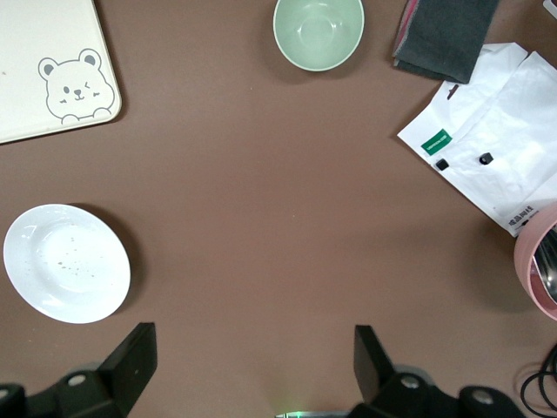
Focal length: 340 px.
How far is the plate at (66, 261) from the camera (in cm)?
56.8
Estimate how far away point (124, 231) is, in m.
0.593
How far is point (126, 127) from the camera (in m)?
0.546
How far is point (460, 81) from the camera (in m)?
0.487
